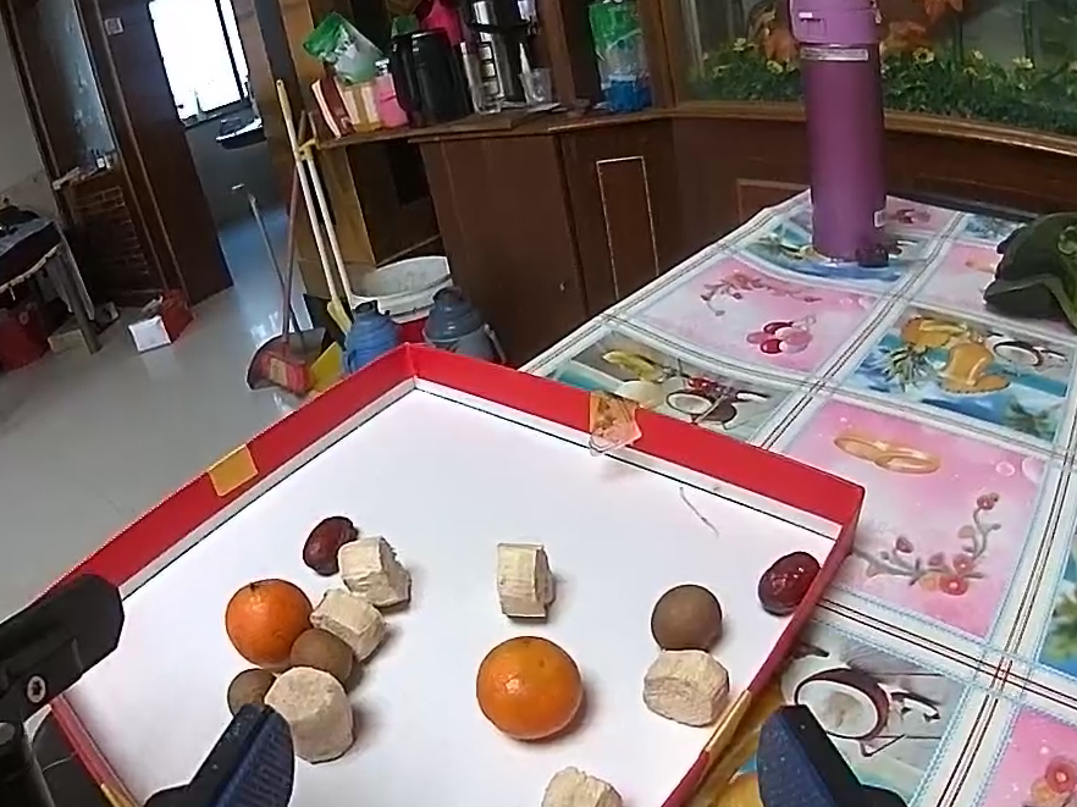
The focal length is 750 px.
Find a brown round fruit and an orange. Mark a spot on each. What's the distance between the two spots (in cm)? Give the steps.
Brown round fruit: at (686, 622), depth: about 24.4 cm
Orange: at (530, 681), depth: about 22.1 cm
Difference across the image: about 5.4 cm
Depth difference = 24.4 - 22.1 = 2.3 cm
Straight-line distance = sqrt(difference across the image^2 + depth difference^2) = sqrt(5.4^2 + 2.3^2) = 5.9 cm
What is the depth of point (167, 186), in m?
3.05
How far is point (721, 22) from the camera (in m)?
1.24
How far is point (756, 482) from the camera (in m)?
0.30
